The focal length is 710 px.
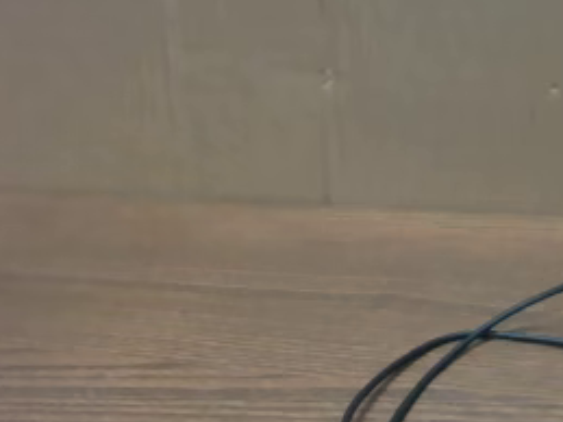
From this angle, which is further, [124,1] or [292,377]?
[124,1]

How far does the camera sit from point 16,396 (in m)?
0.433

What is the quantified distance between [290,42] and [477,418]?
0.368 m

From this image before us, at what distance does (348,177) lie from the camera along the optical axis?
642 mm

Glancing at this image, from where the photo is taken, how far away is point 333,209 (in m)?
0.644

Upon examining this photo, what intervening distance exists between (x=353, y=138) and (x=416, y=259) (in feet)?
0.461

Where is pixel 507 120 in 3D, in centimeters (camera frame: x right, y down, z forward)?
(19.1, -7.6, 57.8)

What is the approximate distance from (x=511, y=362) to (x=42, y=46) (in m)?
0.513

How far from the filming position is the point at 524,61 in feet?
1.822

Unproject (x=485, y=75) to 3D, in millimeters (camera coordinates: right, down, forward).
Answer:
(170, -113, 570)

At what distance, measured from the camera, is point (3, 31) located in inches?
27.42

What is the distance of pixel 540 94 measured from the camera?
56.1cm

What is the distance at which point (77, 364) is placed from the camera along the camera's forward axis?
0.458 metres

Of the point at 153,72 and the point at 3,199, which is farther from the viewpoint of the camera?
the point at 3,199

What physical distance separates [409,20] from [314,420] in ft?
1.126

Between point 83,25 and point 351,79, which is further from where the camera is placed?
point 83,25

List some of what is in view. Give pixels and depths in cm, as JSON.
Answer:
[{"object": "cardboard wall", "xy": [388, 22], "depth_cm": 58.1}]

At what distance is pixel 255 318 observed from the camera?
48.5cm
